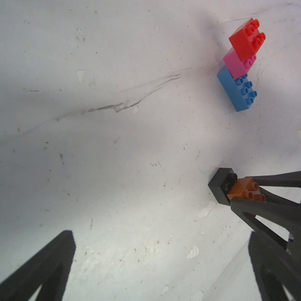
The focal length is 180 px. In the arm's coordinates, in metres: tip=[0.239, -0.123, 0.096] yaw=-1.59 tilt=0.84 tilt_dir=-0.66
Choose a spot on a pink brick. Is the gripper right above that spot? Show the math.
Pink brick: at (236, 65)
Spot straight below the gripper: (116, 213)
Error right in the image ≈ 0.137 m
Error up in the image ≈ 0.160 m
Image right, in the arm's axes = (cos(yaw), sin(yaw)) = (cos(-1.59), sin(-1.59)) = (-0.019, -1.000)
Image up, in the arm's axes = (-sin(yaw), cos(yaw)) = (1.000, -0.019)
Move = error right × image right + error up × image up = 0.137 × (-0.019, -1.000) + 0.160 × (1.000, -0.019) = (0.157, -0.140) m
Goal = tip + move = (0.239, -0.123) + (0.157, -0.140) = (0.396, -0.263) m
Distance to move = √(0.157² + (-0.140)²) = 0.210 m
Lined up (within 0.02 m)? 0.210 ≥ 0.02, so no
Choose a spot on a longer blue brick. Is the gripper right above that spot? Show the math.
Longer blue brick: at (238, 92)
Spot straight below the gripper: (116, 213)
Error right in the image ≈ 0.162 m
Error up in the image ≈ 0.137 m
Image right, in the arm's axes = (cos(yaw), sin(yaw)) = (cos(-1.59), sin(-1.59)) = (-0.019, -1.000)
Image up, in the arm's axes = (-sin(yaw), cos(yaw)) = (1.000, -0.019)
Move = error right × image right + error up × image up = 0.162 × (-0.019, -1.000) + 0.137 × (1.000, -0.019) = (0.134, -0.165) m
Goal = tip + move = (0.239, -0.123) + (0.134, -0.165) = (0.373, -0.288) m
Distance to move = √(0.134² + (-0.165)²) = 0.213 m
Lined up (within 0.02 m)? 0.213 ≥ 0.02, so no
